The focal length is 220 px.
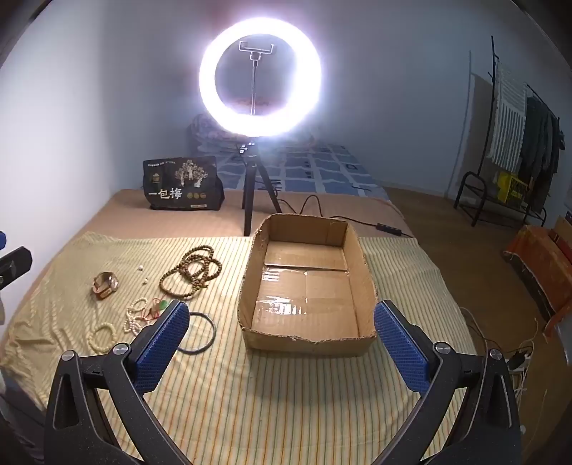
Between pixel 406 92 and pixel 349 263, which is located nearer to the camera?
pixel 349 263

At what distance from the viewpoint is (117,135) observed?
57.5cm

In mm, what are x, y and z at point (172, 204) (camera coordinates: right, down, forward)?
(-306, -94, 562)

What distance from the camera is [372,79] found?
4.099 ft

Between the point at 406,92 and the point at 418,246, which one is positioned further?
the point at 406,92

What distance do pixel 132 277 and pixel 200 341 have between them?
207 millimetres

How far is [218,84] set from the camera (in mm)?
370

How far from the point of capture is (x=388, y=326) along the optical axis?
8.8 centimetres

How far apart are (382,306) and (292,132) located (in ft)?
3.927

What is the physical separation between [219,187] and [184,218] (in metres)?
0.125

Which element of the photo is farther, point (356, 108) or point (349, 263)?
point (356, 108)

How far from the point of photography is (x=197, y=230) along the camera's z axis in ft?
1.615

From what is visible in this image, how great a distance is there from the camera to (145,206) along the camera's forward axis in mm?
585

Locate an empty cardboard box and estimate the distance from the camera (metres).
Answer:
(361,265), 0.336 metres

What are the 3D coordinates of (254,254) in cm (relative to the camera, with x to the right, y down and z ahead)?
(-4.3, 2.6, 34.4)

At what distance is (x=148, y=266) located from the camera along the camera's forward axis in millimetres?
381

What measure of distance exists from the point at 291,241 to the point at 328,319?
7.67 inches

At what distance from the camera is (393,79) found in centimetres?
120.8
